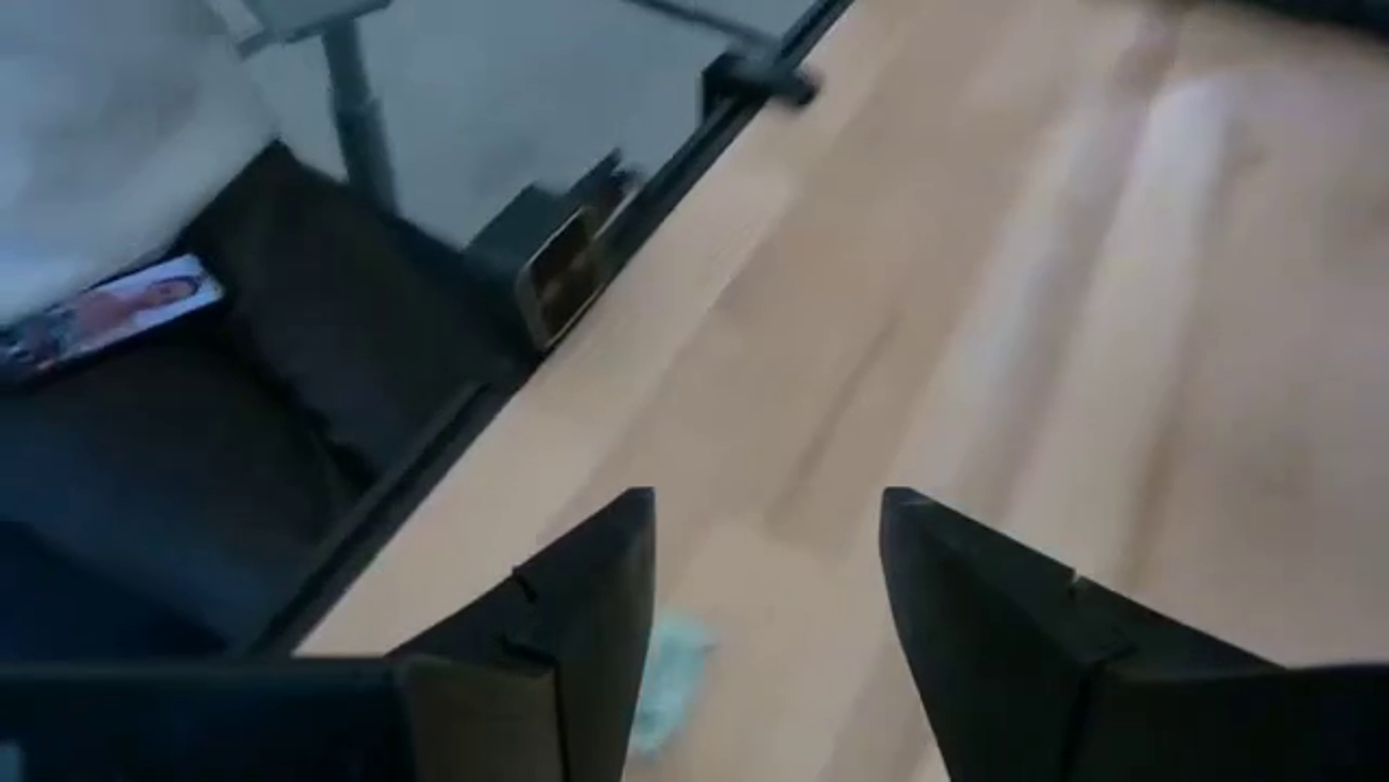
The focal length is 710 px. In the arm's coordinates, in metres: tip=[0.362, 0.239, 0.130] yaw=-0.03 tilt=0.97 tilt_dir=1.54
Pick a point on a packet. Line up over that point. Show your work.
Packet: at (676, 661)
Going straight down, the gripper lands at: (728, 699)
Gap right in the image ≈ -0.016 m
Gap up in the image ≈ 0.010 m
Image right, in the arm's axes = (cos(yaw), sin(yaw)) = (cos(-0.03), sin(-0.03)) = (1.000, -0.030)
Image up, in the arm's axes = (-sin(yaw), cos(yaw)) = (0.030, 1.000)
Move = gap right × image right + gap up × image up = -0.016 × (1.000, -0.030) + 0.010 × (0.030, 1.000) = (-0.016, 0.010) m
Target = tip + move = (0.362, 0.239) + (-0.016, 0.010) = (0.346, 0.249) m
Length of the move = √((-0.016)² + 0.010²) = 0.019 m
Lined up before the move (within 0.02 m)? 0.019 < 0.02, so yes
